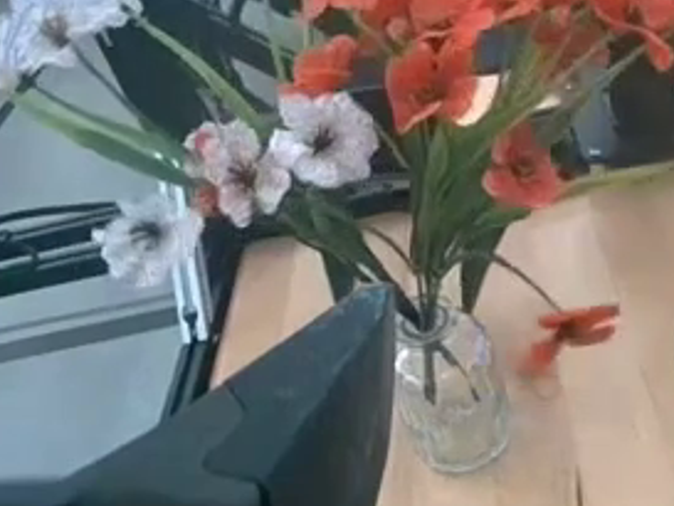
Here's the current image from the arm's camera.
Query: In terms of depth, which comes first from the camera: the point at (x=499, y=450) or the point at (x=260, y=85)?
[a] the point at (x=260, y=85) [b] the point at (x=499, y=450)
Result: b
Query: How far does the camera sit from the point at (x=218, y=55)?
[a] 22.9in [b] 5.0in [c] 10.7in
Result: a
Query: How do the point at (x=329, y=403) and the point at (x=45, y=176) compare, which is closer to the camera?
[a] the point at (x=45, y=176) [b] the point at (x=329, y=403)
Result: b
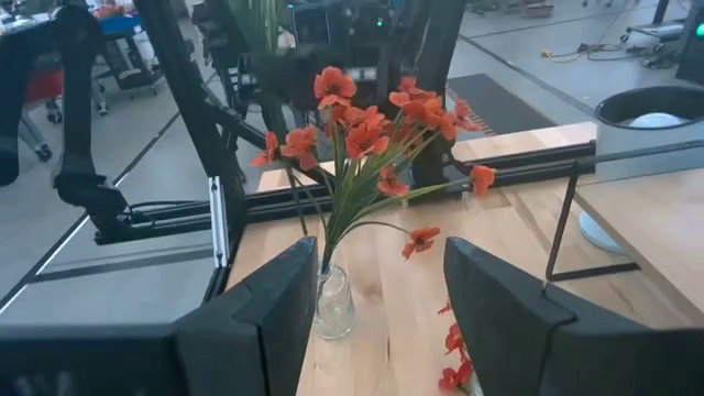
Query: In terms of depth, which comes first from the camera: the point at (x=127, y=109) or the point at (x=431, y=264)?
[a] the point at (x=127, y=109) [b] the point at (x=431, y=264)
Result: b
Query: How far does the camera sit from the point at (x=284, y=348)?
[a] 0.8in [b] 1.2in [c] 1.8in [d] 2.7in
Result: d
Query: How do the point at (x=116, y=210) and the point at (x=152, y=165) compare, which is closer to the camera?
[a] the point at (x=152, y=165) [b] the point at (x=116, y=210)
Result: b
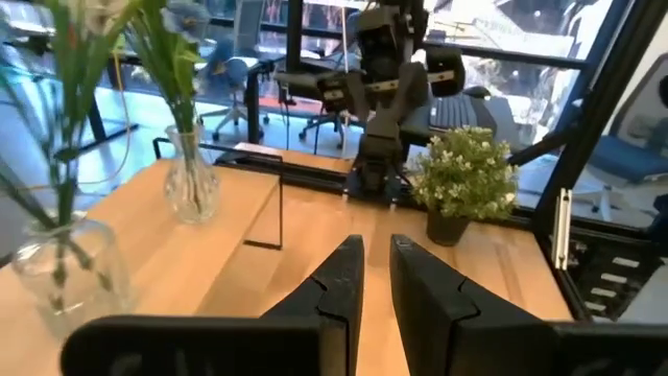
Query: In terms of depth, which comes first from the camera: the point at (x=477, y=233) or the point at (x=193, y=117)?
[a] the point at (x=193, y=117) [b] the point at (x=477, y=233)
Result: a
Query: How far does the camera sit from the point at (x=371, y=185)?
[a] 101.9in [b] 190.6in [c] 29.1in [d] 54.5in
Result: c
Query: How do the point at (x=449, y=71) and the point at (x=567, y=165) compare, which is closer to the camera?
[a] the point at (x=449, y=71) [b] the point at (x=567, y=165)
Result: a
